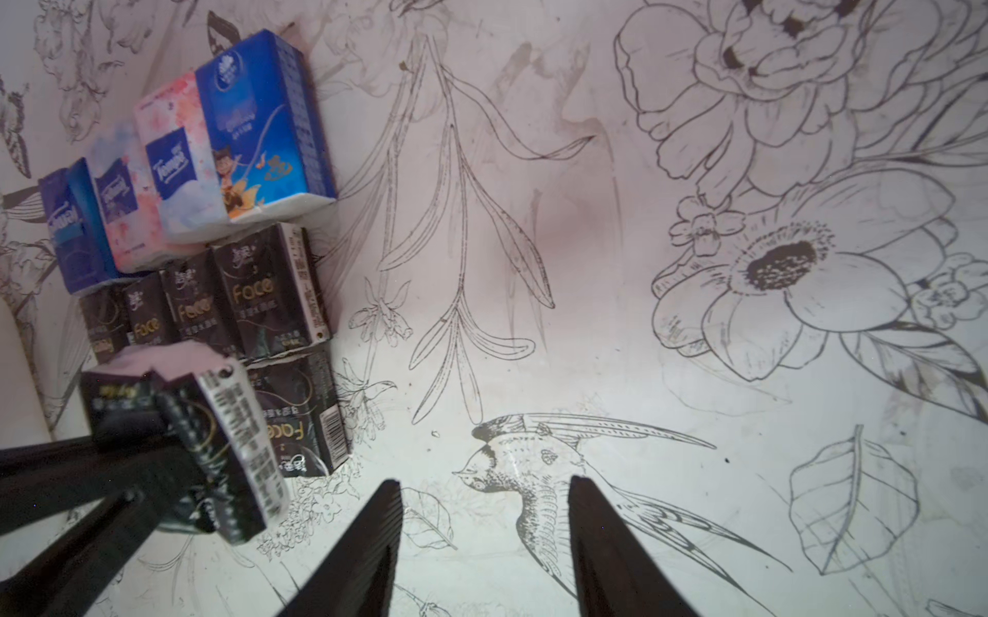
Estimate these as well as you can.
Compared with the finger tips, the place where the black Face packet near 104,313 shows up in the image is higher.
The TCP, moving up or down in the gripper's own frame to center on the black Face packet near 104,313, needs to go 2 centimetres down.
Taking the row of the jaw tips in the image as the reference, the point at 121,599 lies below it.
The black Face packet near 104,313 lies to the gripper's left.
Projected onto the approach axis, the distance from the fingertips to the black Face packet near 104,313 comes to 14 centimetres.
